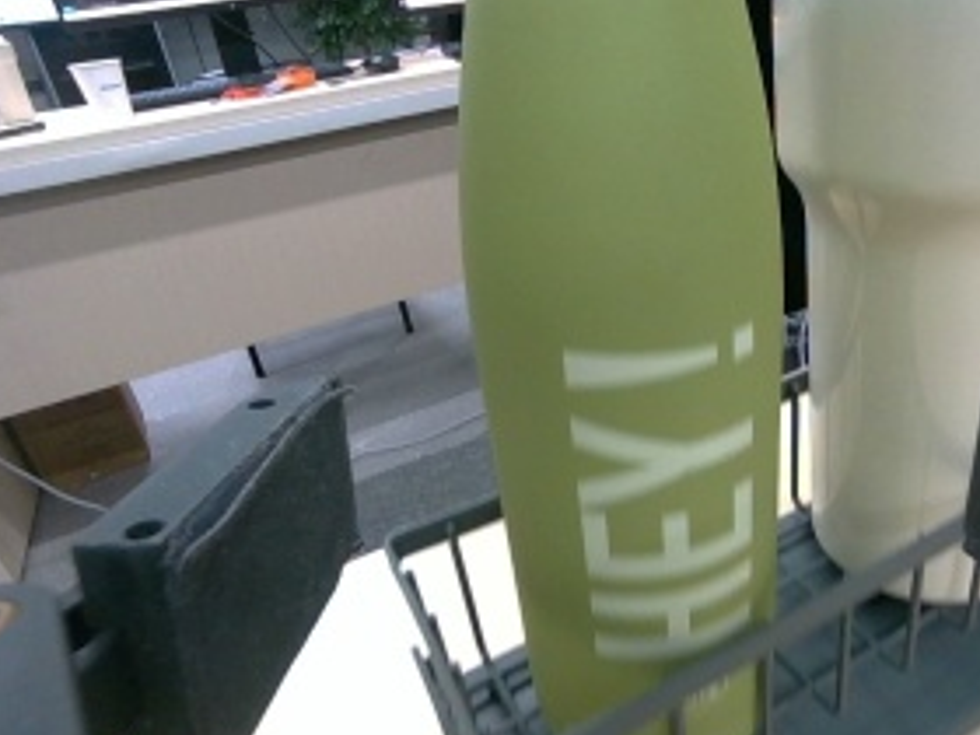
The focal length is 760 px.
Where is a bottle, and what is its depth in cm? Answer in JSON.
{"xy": [621, 176], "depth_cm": 13.0}
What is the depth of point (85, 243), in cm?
123.4
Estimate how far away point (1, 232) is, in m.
1.171
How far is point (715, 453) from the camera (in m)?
0.157
